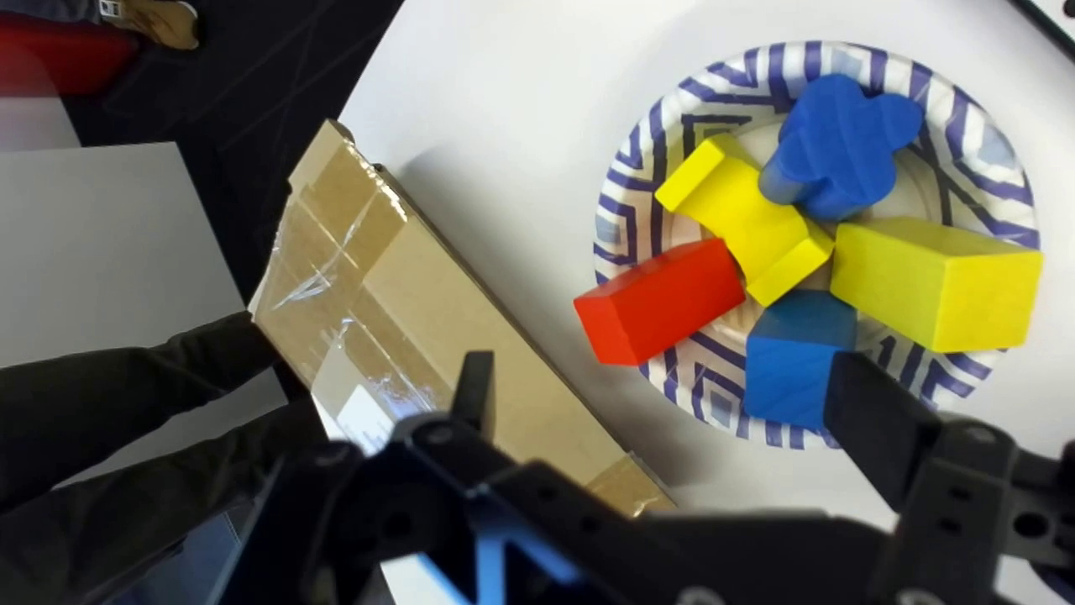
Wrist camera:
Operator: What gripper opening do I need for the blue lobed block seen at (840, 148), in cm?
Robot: about 3.7 cm
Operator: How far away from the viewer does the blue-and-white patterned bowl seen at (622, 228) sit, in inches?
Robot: about 9.8 in
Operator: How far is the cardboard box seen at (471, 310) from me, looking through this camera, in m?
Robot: about 0.271 m
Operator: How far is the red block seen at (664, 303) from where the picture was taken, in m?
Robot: about 0.230 m
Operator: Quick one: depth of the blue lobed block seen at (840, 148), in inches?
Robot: about 7.4 in
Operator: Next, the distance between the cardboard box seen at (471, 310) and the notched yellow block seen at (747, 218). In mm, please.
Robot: about 120 mm
